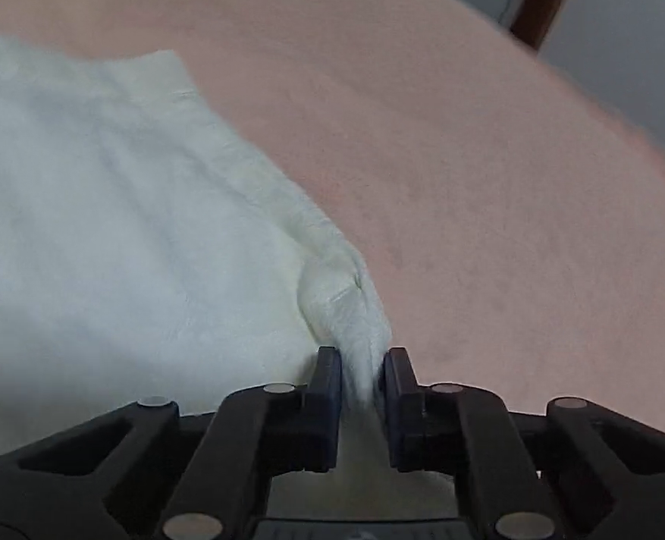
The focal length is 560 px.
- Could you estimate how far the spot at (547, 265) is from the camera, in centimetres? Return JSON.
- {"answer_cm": 23.0}
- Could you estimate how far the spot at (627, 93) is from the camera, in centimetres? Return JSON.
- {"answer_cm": 107.9}
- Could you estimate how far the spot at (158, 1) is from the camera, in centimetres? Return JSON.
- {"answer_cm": 28.2}
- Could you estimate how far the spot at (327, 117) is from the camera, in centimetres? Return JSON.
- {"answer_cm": 25.3}
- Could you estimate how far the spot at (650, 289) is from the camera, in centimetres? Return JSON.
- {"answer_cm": 24.3}
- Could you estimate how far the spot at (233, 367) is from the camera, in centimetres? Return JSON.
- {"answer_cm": 12.9}
